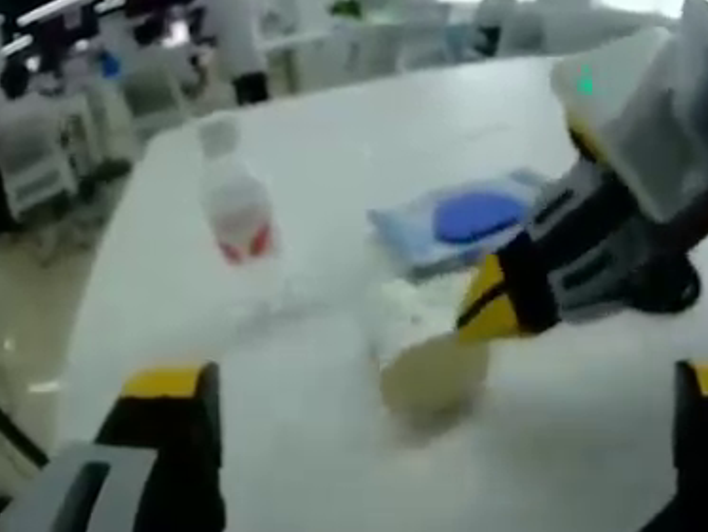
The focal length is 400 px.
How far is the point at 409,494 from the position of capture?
0.217m

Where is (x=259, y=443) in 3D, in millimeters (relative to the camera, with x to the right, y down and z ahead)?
(-72, 126, 262)

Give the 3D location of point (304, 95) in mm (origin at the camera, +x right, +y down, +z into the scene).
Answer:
(-152, -462, 1052)

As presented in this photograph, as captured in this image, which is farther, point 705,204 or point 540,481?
point 540,481

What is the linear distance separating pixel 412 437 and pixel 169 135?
98.3 centimetres

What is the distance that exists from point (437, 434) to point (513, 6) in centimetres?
302.7

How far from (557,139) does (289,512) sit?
648mm

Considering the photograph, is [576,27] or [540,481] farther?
[576,27]

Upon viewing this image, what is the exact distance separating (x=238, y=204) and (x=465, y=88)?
0.817m

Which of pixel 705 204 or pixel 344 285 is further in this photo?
pixel 344 285

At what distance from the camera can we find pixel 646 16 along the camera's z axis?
5.825 feet

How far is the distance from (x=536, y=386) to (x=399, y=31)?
6.038 feet

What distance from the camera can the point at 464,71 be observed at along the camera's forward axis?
3.581 feet

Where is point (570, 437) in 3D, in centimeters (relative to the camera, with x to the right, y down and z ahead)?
(13.1, 11.8, 21.8)

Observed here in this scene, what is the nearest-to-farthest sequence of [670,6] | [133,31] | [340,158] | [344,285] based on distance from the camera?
[344,285] → [340,158] → [670,6] → [133,31]

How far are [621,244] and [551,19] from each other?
238.8cm

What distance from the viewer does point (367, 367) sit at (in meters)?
0.305

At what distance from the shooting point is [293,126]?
827 mm

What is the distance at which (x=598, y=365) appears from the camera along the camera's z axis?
0.832ft

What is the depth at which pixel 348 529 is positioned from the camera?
204 mm

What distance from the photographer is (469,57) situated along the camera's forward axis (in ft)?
8.132

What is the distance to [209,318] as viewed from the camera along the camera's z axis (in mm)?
377

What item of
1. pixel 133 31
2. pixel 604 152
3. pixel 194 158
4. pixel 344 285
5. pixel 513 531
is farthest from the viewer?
pixel 133 31
